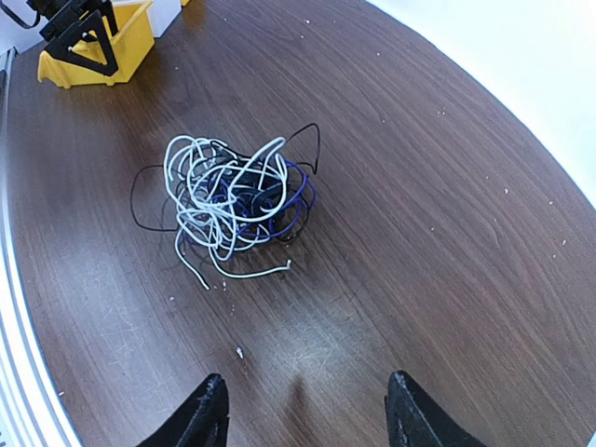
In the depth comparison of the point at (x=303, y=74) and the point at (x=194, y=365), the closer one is the point at (x=194, y=365).
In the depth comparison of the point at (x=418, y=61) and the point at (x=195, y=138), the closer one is the point at (x=195, y=138).
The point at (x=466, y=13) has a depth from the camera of four hundred nine millimetres.
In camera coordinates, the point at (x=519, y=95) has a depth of four hundred fifteen millimetres.
